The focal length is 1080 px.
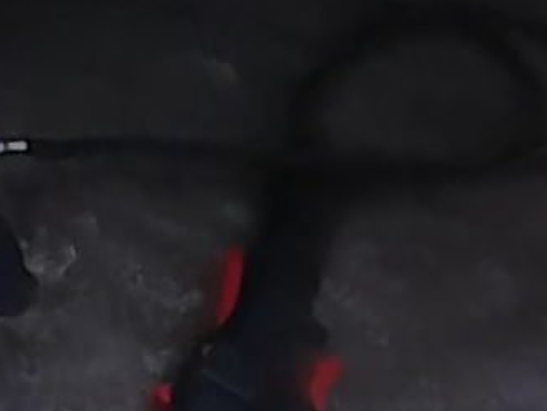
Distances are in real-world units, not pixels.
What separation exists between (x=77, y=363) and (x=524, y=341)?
258 millimetres

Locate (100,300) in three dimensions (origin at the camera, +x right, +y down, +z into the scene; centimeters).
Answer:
(-10.5, 5.7, 65.6)

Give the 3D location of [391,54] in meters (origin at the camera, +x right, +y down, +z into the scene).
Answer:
(0.075, -0.100, 0.727)

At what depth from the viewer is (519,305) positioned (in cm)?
67.2

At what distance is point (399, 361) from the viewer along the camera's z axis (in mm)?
652

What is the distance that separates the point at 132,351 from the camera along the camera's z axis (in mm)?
644

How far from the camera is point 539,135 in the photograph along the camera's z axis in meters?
0.68

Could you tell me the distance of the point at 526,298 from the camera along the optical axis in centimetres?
67.2

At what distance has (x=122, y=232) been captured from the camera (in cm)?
67.4

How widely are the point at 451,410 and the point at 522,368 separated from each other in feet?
0.16

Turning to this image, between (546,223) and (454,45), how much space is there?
0.13m

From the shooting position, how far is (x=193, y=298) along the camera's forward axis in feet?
2.17

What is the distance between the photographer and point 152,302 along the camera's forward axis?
65.7cm

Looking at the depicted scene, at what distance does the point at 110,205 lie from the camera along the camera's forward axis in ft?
2.17

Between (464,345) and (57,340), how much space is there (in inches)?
9.29

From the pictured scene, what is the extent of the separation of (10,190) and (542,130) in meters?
0.32

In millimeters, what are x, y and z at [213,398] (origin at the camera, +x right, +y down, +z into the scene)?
(-33, 100, 581)
